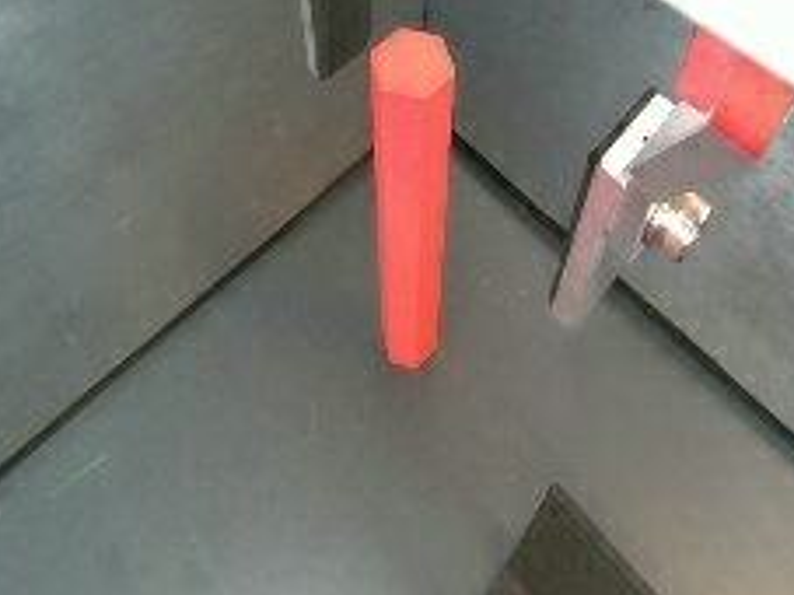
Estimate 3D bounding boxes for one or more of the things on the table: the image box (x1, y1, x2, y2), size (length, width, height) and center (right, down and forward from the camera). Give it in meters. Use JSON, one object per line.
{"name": "red hexagonal rod", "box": [371, 28, 455, 368], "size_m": [0.031, 0.029, 0.151], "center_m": [0.008, -0.025, 0.264]}

